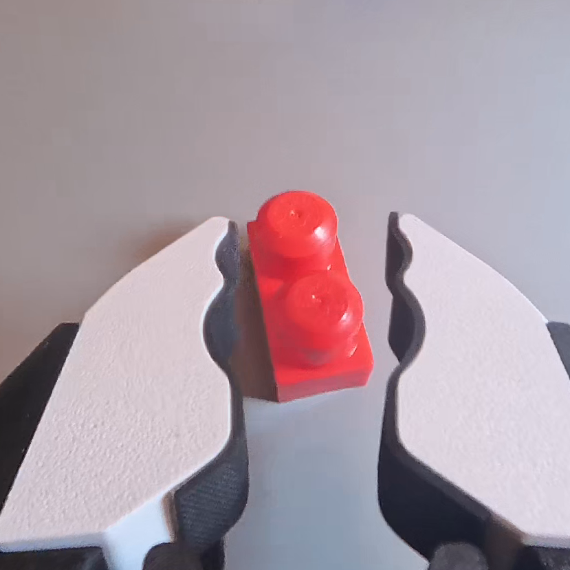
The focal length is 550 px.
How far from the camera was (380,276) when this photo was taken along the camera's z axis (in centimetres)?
21.1

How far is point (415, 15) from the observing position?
0.957 ft

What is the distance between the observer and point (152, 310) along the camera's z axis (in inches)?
3.85

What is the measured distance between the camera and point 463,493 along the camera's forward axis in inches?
2.63
